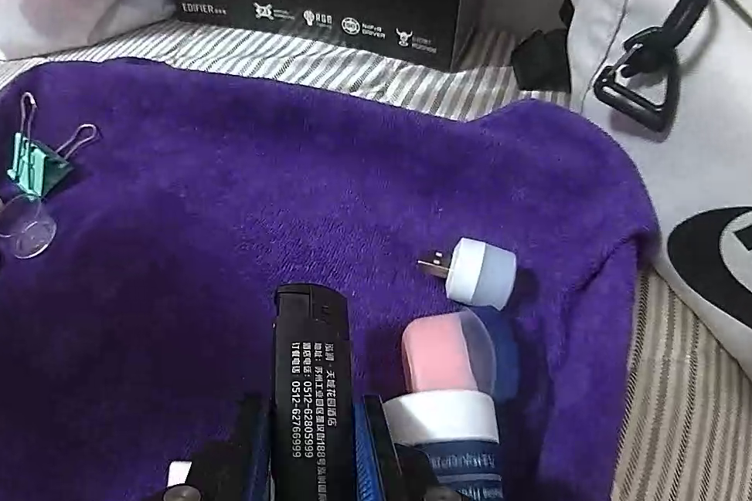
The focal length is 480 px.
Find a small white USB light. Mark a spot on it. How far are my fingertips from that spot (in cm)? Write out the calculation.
Where the fingertips would meet: at (317, 417), depth ≈ 12.9 cm
Small white USB light: at (478, 272), depth ≈ 15.7 cm
Forward = object depth − fingertip depth = 15.7 − 12.9 = 2.8 cm
Right of the fingertips ≈ 5.5 cm
Down from the fingertips ≈ -4.1 cm
Total distance = √(forward² + right² + down²) = √(2.8² + 5.5² + (-4.1)²) = 7.4 cm
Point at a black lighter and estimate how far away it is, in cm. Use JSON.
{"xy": [307, 441], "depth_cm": 11.4}
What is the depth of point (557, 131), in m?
0.17
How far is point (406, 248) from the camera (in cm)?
18.7
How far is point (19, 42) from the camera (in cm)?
29.8
